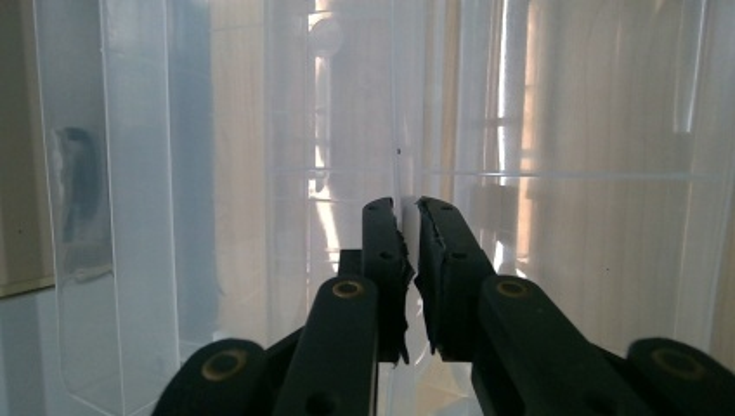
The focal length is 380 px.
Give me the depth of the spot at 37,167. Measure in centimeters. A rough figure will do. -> 104 centimeters
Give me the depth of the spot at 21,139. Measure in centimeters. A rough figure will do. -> 101 centimeters
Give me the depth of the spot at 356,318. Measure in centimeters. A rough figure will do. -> 7 centimeters
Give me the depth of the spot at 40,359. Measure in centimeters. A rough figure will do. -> 102 centimeters
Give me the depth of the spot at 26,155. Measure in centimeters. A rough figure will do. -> 102 centimeters
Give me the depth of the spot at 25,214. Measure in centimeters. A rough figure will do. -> 101 centimeters
